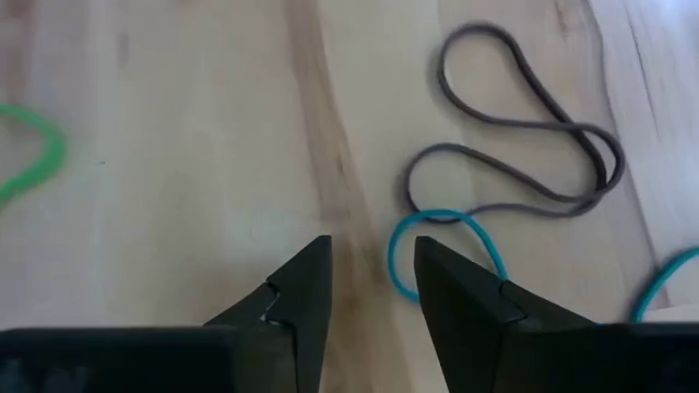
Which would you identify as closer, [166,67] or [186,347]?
[186,347]

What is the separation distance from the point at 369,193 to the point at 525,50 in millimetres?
78

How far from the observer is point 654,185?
0.400 feet

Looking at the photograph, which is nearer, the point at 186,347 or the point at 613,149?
the point at 186,347

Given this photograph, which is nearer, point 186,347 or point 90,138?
point 186,347

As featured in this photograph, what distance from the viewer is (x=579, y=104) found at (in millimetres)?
127

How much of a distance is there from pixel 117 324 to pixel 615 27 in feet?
0.68

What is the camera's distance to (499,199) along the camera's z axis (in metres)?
0.12

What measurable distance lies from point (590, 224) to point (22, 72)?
21.4 cm

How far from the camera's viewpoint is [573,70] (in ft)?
0.42

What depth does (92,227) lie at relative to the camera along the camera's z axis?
0.12 metres

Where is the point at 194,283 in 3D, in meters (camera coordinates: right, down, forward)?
(-0.052, 0.030, 0.122)

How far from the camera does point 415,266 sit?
0.335 feet

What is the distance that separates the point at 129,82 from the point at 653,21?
0.642ft

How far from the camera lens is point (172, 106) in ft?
0.43

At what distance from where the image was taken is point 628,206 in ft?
0.40

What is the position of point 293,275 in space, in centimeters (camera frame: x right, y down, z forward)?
(-1.2, 1.8, 8.0)

